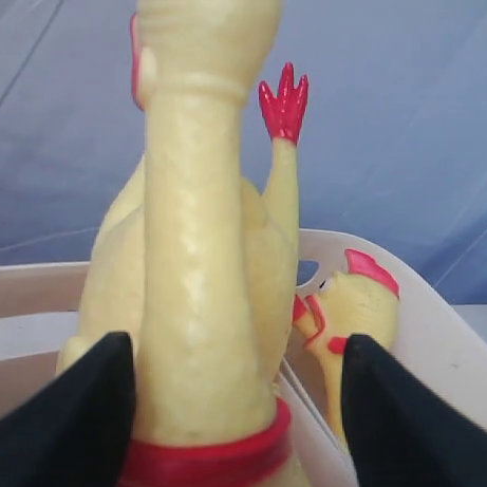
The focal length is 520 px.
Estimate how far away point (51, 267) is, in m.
0.214
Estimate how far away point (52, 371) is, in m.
0.251
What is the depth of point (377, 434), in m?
0.095
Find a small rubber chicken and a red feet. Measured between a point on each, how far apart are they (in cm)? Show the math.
Small rubber chicken: at (357, 300), depth ≈ 32.2 cm
Red feet: at (282, 110), depth ≈ 27.6 cm
Offset across the image ≈ 11.8 cm
Depth offset = 32.2 - 27.6 = 4.6 cm
Total distance = sqrt(offset across the image^2 + depth offset^2) = sqrt(11.8^2 + 4.6^2) = 12.7 cm
